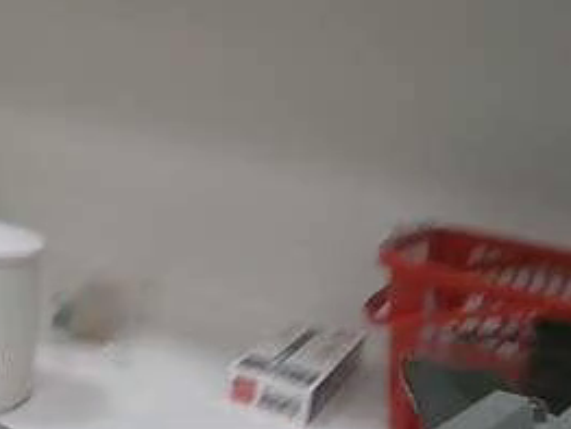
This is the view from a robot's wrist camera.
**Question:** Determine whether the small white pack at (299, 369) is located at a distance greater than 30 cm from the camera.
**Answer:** Yes.

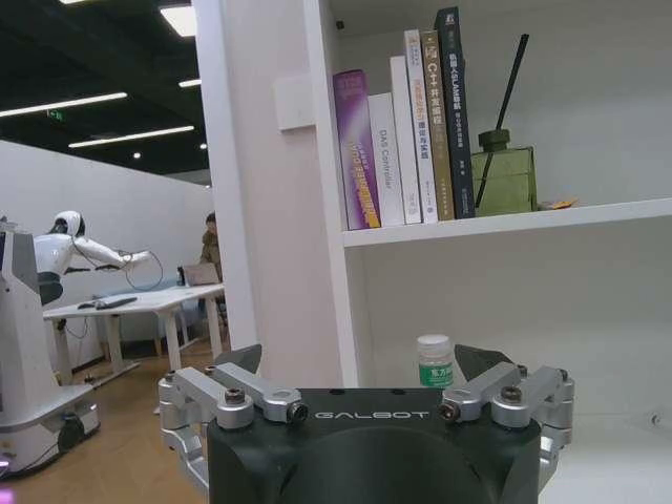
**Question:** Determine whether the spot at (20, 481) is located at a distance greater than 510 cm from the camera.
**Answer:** No.

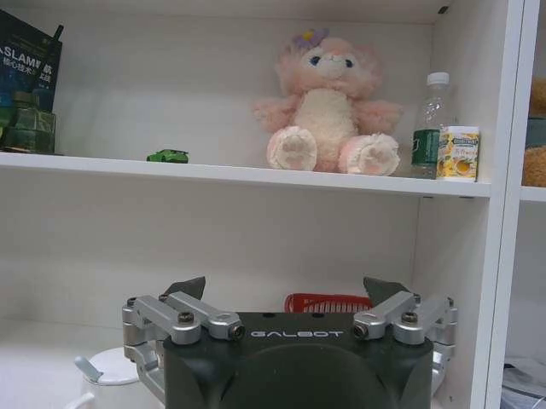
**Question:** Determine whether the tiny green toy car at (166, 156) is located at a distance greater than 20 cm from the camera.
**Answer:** Yes.

